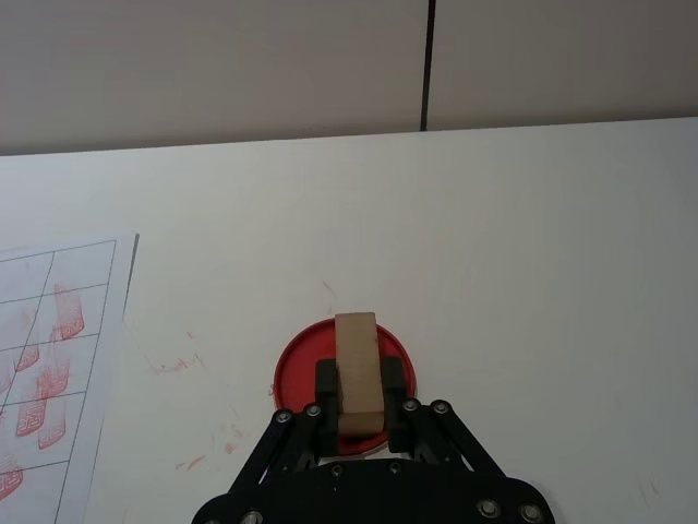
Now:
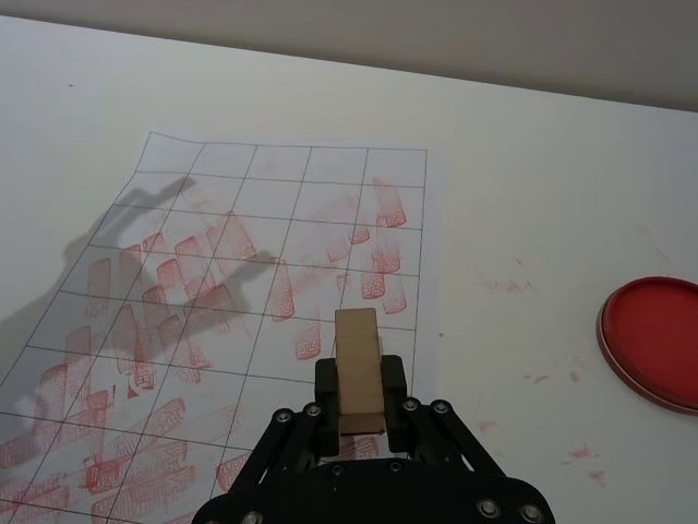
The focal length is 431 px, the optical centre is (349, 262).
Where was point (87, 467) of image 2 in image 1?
out of view
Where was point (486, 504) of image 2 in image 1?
on the gripper
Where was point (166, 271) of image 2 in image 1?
out of view
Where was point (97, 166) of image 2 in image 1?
out of view
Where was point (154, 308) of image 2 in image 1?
out of view
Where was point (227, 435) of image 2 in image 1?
out of view
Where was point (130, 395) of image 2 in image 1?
out of view
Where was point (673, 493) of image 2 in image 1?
out of view
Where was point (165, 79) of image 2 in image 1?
out of view
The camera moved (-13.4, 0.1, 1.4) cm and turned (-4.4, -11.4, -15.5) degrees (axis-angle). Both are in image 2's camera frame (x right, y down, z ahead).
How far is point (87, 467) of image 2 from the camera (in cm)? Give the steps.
Same point in image 1: out of view, so can't triangulate
Estimated depth ≈ 19.3 cm
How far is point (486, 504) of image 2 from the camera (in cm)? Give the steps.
Same point in image 1: it moves with the camera, so can't triangulate
Estimated depth ≈ 9.8 cm
